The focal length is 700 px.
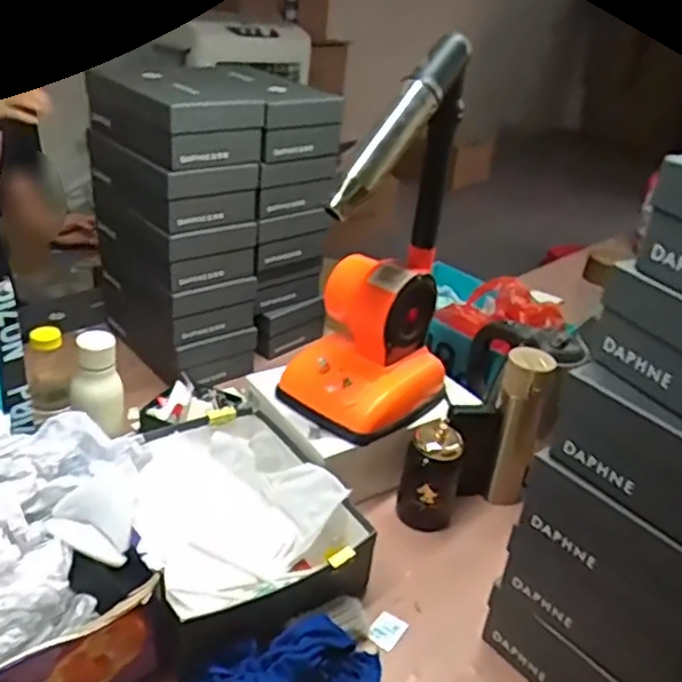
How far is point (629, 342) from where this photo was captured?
2.023 ft

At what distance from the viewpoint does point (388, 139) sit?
0.808 m

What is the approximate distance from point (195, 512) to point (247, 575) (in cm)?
11.4

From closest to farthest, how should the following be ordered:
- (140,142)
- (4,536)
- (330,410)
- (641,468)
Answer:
(641,468), (4,536), (330,410), (140,142)

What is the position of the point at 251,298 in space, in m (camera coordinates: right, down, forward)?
(-0.155, -0.074, 1.214)

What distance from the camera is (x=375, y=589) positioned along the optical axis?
2.817 ft

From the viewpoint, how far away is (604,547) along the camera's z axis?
650mm

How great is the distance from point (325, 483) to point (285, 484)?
0.172ft

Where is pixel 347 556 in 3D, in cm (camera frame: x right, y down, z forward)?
(0.7, 24.7, 80.5)

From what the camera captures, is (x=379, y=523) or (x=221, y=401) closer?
(x=379, y=523)

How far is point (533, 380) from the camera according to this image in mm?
930

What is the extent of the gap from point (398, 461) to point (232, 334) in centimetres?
38.7

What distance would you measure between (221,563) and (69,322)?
2.832 ft

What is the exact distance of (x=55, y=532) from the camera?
704 mm

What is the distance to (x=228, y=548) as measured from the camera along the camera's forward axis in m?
0.883

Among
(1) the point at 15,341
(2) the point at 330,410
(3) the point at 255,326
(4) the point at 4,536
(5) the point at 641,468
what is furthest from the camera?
(3) the point at 255,326

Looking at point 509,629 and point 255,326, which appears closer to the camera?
point 509,629

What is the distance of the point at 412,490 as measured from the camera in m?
0.952

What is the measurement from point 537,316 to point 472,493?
345 millimetres

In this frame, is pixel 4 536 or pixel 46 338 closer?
pixel 4 536

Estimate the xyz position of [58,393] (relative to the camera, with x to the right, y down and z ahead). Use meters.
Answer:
(-0.404, 0.075, 1.006)

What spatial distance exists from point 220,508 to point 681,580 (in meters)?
0.546

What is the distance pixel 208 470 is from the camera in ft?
3.105
